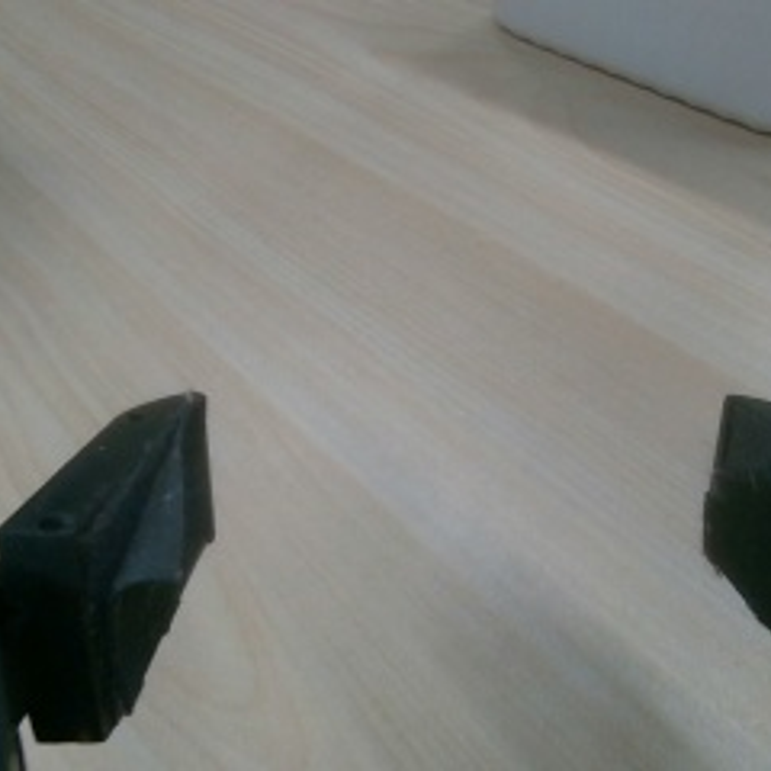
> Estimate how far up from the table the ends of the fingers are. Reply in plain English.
The tips are 5.0 centimeters up.
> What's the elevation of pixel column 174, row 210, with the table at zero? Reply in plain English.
It's 0.0 centimeters up.
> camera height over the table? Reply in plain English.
The camera is at 14.6 centimeters.
